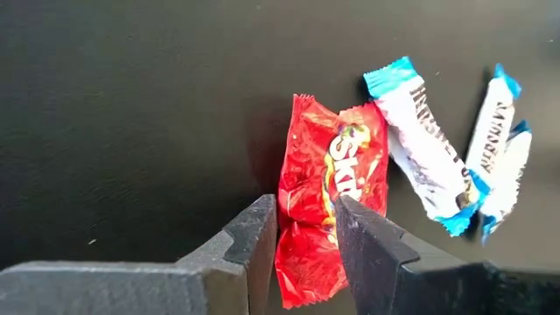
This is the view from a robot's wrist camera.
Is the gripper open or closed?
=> Partly open
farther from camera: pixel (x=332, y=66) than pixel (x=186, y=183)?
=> Yes
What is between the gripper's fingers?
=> A shiny red Skittles packet is between the fingers.
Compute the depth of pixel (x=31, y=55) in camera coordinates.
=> Around 69 mm
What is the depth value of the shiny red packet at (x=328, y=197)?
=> Around 104 mm
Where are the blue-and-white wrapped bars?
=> They are on the dark surface, to the right of the red packet.
